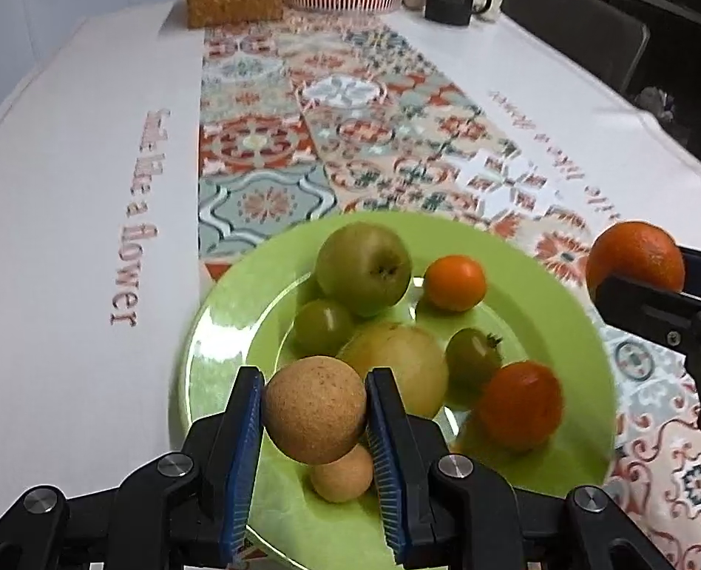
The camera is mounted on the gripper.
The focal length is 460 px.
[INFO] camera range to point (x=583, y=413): 20.0 centimeters
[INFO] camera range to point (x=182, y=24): 64.1 centimeters
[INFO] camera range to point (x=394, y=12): 71.9 centimeters
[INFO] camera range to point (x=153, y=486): 7.3 centimeters
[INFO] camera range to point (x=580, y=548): 6.0 centimeters
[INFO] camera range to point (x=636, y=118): 50.0 centimeters
